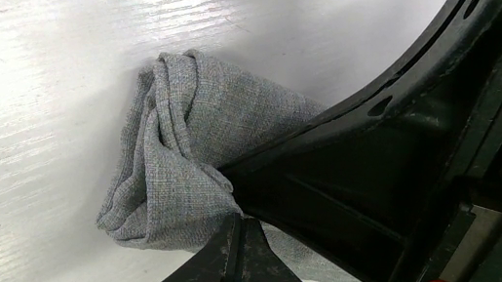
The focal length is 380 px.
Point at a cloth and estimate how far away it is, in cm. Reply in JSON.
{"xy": [201, 110], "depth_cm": 15.1}
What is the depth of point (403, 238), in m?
0.122
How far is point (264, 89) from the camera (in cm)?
16.3
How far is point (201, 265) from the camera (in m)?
0.094
